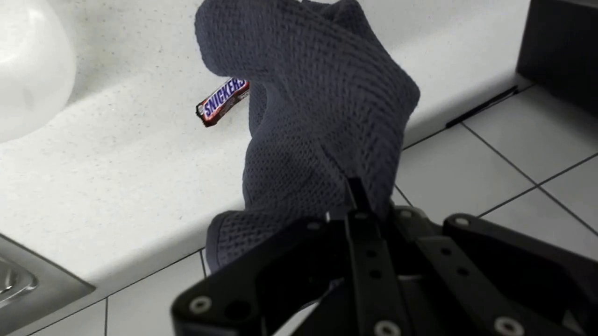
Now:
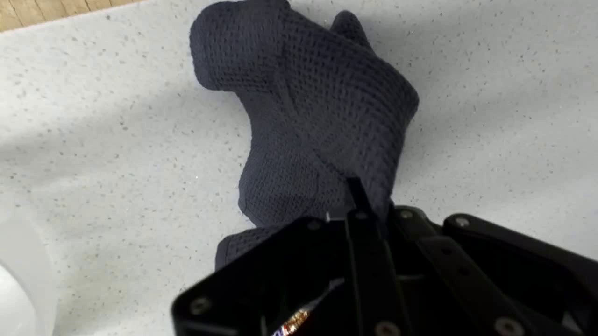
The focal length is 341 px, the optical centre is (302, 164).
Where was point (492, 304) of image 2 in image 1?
on the gripper
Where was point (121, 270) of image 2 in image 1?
[109, 34]
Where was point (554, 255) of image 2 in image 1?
on the gripper
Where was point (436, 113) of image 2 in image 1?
out of view
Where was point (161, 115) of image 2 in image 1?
out of view
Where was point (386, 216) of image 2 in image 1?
on the gripper
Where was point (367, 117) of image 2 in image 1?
moved
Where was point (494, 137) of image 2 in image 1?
out of view
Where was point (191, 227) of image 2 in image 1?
out of view
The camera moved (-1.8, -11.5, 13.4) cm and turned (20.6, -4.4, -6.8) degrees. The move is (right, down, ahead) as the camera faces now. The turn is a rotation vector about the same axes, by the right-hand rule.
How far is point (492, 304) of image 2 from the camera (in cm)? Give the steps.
In image 1: it moves with the camera, so can't triangulate
Depth by eye ≈ 7.5 cm
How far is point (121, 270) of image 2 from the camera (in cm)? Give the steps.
In image 1: (109, 34)
Lens distortion: small
Without the rotation = (109, 34) rotated by (-20.6, 4.4, 6.8) degrees = (163, 147)
Parallax in y = 147 - 270 = -123 px
Pixels from centre = 147 - 164 = -17 px
Depth = (focal length * move down - pixels from centre * move ahead) / parallax = (341 * (-11.5) - (-17) * 13.4) / (-123) = (-3921.5 - (-227.8)) / (-123) = -3693.7 / (-123) = 30.0 cm
